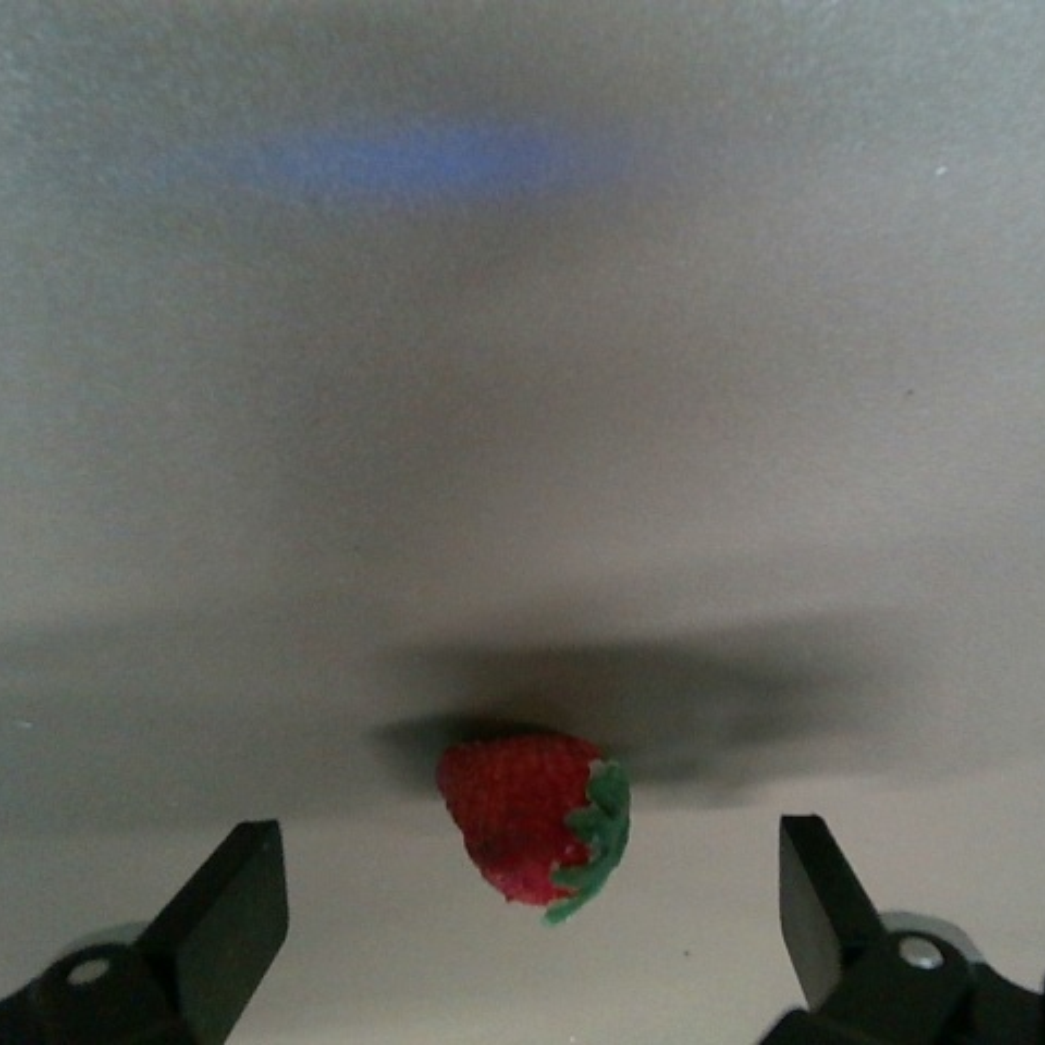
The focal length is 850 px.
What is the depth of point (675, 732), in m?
0.161
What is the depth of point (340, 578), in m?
0.141
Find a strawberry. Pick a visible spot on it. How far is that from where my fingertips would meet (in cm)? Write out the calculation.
Where the fingertips would meet: at (533, 832), depth ≈ 16.4 cm
Strawberry: at (536, 800), depth ≈ 14.2 cm
Ahead = object depth - fingertip depth = 14.2 - 16.4 = -2.2 cm
Right of the fingertips ≈ 0.2 cm
Down from the fingertips ≈ -1.3 cm
Distance = √(ahead² + right² + down²) = √((-2.2)² + 0.2² + (-1.3)²) = 2.6 cm
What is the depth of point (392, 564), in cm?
14.0
